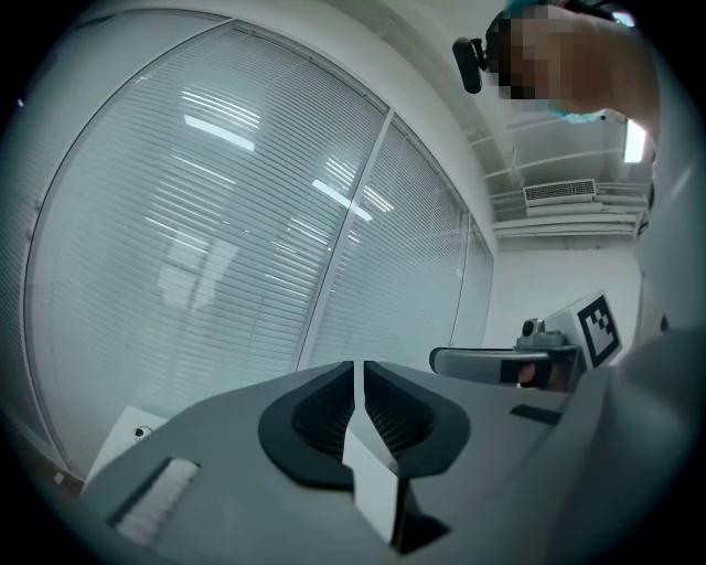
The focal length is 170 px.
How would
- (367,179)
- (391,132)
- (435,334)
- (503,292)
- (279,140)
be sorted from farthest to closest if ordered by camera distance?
1. (503,292)
2. (435,334)
3. (391,132)
4. (367,179)
5. (279,140)

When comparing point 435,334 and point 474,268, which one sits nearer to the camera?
point 435,334

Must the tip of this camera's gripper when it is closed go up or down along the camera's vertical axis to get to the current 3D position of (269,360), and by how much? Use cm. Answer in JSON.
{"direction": "down", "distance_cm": 19.3}

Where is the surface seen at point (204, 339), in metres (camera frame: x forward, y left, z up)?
(0.355, 0.414, -0.159)

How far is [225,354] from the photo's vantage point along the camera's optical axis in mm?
387

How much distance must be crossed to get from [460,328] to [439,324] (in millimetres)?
427

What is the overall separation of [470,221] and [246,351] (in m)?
1.93

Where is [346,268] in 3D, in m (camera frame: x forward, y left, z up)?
(0.609, 0.028, 0.049)

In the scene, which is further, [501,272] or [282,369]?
[501,272]

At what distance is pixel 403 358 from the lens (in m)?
0.84

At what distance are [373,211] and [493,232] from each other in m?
2.56

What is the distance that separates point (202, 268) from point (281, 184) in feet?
1.10

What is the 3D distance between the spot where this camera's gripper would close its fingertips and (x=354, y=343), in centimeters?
57.0

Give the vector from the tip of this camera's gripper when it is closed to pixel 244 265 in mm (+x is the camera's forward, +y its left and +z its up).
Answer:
(304, 315, 100)

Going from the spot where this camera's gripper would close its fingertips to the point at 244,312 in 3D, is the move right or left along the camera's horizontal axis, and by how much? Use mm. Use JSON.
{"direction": "left", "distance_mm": 320}

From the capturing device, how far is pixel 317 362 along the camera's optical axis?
0.55 m

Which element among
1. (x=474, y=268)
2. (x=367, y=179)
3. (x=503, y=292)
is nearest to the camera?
(x=367, y=179)

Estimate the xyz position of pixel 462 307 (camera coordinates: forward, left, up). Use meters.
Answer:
(1.283, -0.934, -0.220)

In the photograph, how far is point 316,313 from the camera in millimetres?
529

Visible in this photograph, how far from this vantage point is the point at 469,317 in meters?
1.41

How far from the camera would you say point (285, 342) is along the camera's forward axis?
1.605ft

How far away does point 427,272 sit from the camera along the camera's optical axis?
0.93 meters

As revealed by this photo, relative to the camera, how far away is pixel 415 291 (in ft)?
2.83

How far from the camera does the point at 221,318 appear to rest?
38.3cm

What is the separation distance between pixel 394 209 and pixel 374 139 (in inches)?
13.93

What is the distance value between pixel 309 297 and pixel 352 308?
0.18m

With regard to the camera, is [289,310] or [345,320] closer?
[289,310]
